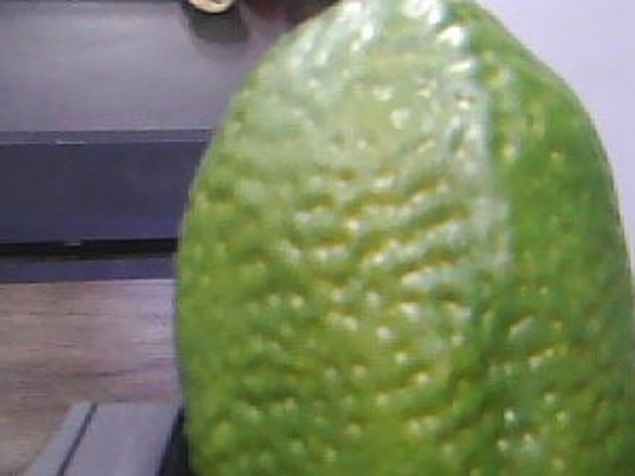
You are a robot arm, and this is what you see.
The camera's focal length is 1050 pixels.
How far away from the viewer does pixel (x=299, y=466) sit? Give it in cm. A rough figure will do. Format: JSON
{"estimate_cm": 11}

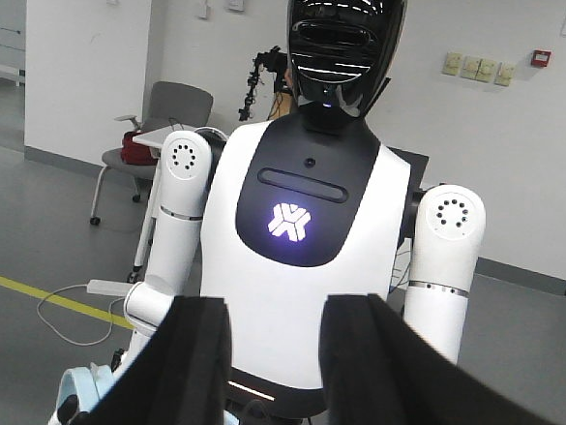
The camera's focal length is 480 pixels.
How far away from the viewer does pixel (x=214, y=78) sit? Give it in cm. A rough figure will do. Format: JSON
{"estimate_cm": 363}

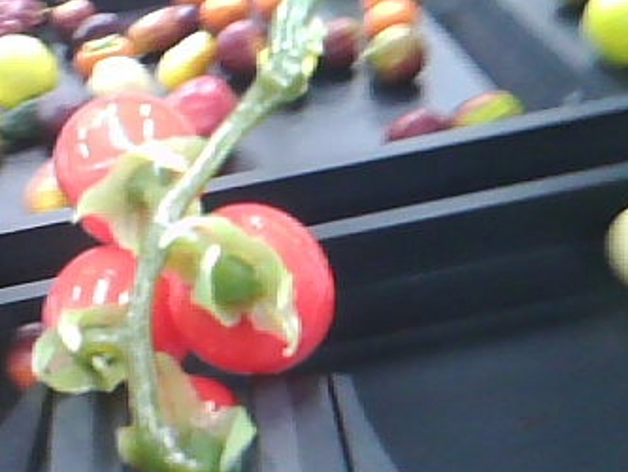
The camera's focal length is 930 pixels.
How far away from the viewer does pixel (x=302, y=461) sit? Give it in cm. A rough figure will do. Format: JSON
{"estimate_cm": 10}

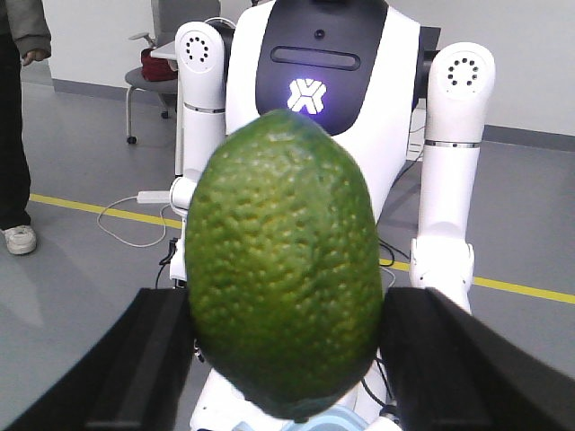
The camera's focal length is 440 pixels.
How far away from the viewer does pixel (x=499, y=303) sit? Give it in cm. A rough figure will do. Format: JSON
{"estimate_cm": 194}

